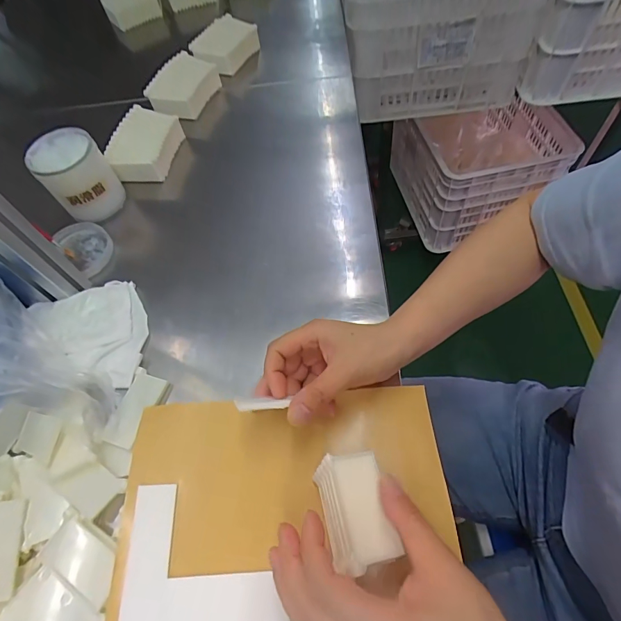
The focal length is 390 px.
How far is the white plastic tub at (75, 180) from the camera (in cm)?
53.4
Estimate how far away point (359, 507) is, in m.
0.281
